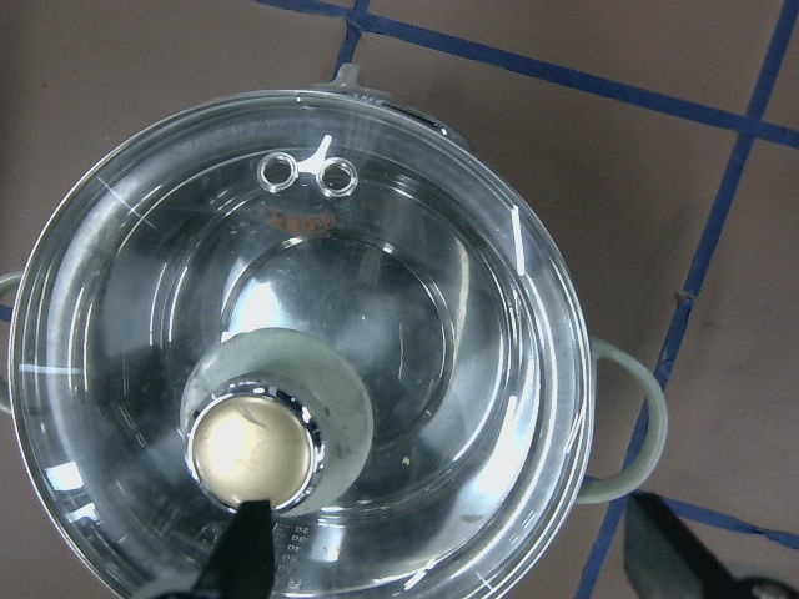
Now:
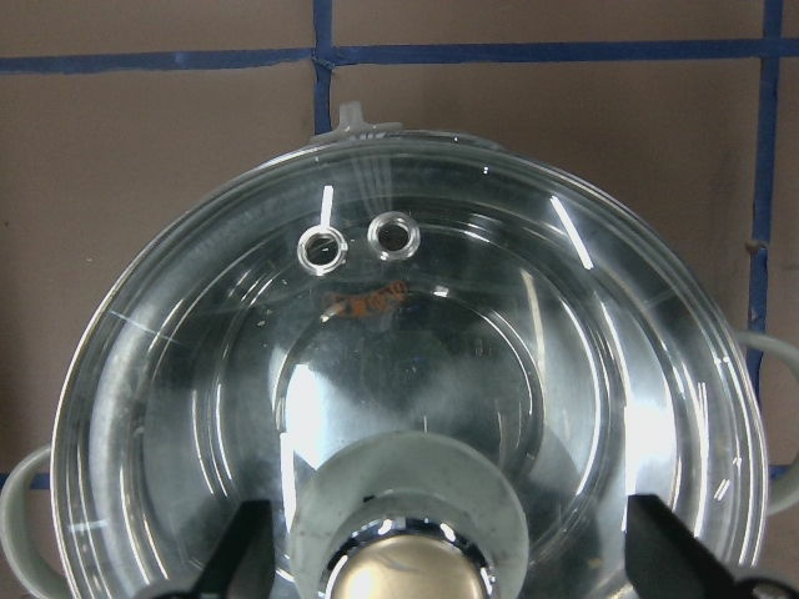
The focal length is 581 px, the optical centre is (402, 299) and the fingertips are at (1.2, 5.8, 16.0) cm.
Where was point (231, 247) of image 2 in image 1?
[213, 152]
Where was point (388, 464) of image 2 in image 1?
[278, 352]
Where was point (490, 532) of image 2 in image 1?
[341, 429]
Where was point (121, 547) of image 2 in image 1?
[60, 370]
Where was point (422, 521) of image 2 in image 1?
[290, 398]
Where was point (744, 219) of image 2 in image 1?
[681, 269]
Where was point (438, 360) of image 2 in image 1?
[372, 306]
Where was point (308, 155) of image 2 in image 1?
[292, 94]
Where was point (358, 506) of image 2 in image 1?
[243, 373]
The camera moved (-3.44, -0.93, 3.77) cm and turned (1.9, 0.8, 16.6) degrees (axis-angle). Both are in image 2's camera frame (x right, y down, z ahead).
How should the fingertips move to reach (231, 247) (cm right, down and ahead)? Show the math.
Same point in image 1: (213, 152)
Lens distortion: small
Corrected for the turn = (213, 152) rotated by (-1.9, -0.8, -16.6) degrees = (174, 232)
Shift in x = 174 - 231 = -57 px
Pixels from centre = 174 - 402 = -228 px
Depth = (focal length * move right - pixels from centre * move ahead) / shift = (581 * (-3.44) - (-228) * 3.77) / (-57) = (-1998.64 - (-859.56)) / (-57) = -1139.08 / (-57) = 20.0 cm
Right of the camera = (x - centre x) * depth / focal length = (231 - 402) * 20.0 / 581 = -5.9 cm
Down from the camera = (y - centre y) * depth / focal length = (247 - 299) * 20.0 / 581 = -1.8 cm
Offset = (right, down, depth) - fingertips = (-5.9, -1.8, 20.0) - (1.2, 5.8, 16.0) = (-7.1, -7.6, 4.0) cm
Between the fingers? no
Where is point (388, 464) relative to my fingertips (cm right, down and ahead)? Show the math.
Same point in image 1: (278, 352)
Lens distortion: small
Corrected for the turn = (278, 352) rotated by (-1.9, -0.8, -16.6) degrees = (292, 406)
Shift in x = 292 - 388 = -96 px
Pixels from centre = 292 - 402 = -110 px
Depth = (focal length * move right - pixels from centre * move ahead) / shift = (581 * (-3.44) - (-110) * 3.77) / (-96) = (-1998.64 - (-414.7)) / (-96) = -1583.94 / (-96) = 16.5 cm
Right of the camera = (x - centre x) * depth / focal length = (388 - 402) * 16.5 / 581 = -0.4 cm
Down from the camera = (y - centre y) * depth / focal length = (464 - 299) * 16.5 / 581 = 4.7 cm
Offset = (right, down, depth) - fingertips = (-0.4, 4.7, 16.5) - (1.2, 5.8, 16.0) = (-1.6, -1.1, 0.5) cm
Between the fingers? maybe
